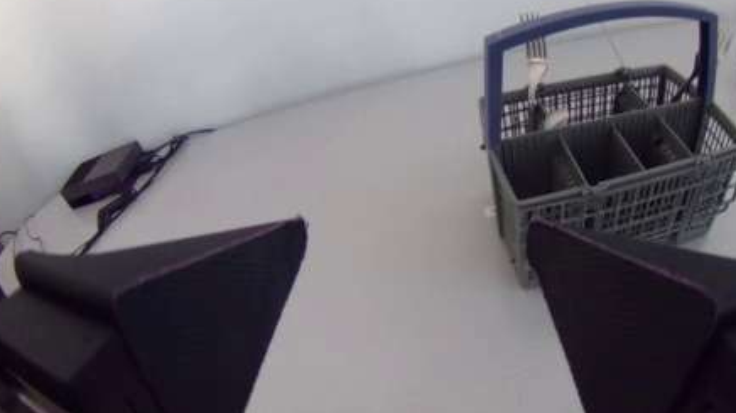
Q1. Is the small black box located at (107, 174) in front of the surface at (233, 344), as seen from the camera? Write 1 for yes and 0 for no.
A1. 0

